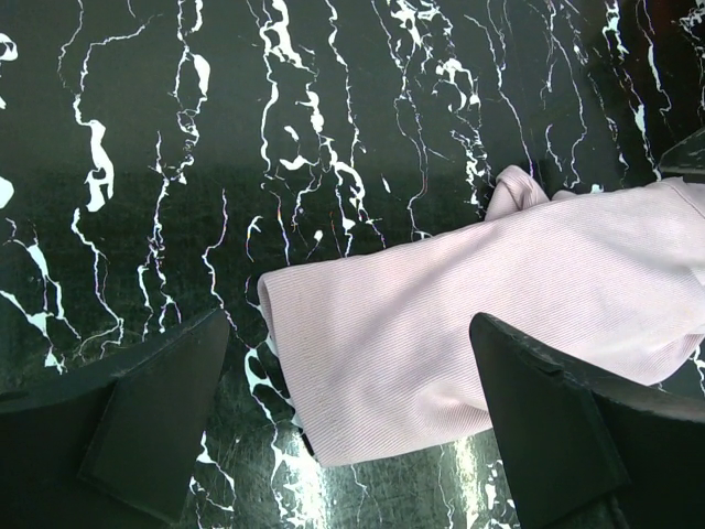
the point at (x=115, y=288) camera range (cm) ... 22.1
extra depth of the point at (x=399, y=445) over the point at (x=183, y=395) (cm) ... 12.4
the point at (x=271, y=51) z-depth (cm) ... 27.7
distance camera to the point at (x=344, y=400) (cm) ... 23.6
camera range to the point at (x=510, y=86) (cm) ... 33.8
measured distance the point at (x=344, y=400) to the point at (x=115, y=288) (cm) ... 13.5
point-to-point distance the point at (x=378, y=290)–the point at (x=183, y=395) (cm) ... 15.7
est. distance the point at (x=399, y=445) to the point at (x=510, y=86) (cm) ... 28.0
